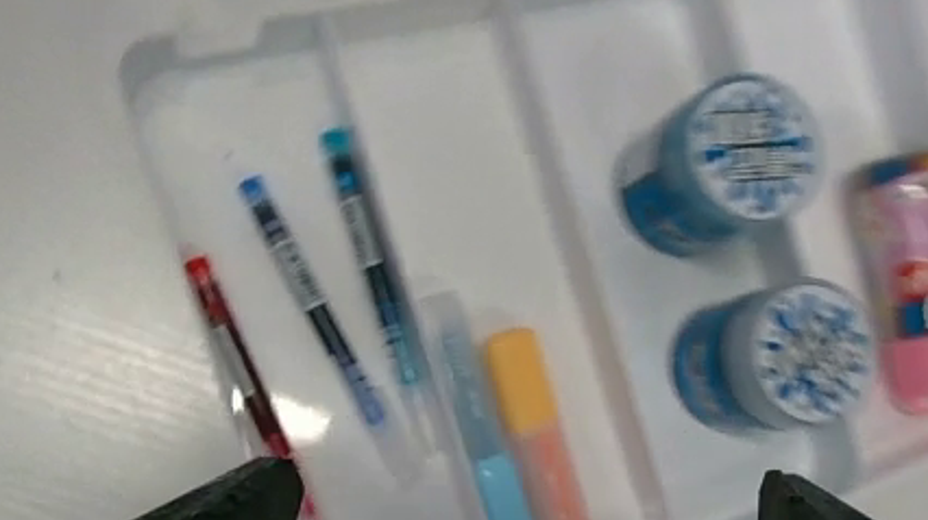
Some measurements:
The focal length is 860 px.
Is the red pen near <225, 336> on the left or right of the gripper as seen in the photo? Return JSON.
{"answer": "left"}

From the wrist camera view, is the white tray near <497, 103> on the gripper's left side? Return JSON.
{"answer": true}

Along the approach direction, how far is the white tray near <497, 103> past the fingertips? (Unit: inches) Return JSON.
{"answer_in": 10.3}

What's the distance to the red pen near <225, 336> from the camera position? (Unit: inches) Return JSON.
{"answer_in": 13.4}

